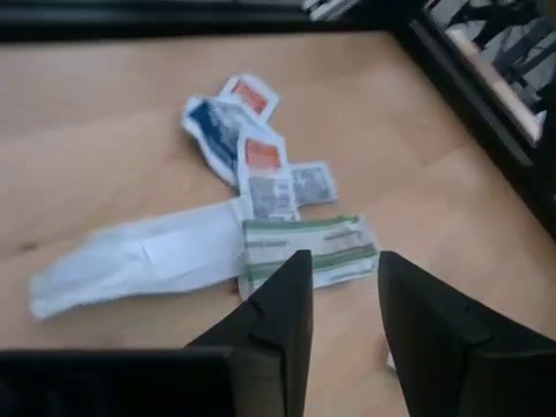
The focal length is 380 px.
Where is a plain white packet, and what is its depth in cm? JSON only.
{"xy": [169, 254], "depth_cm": 14.9}
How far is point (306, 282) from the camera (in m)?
0.084
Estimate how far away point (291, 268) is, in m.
0.090
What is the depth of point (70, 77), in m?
0.170
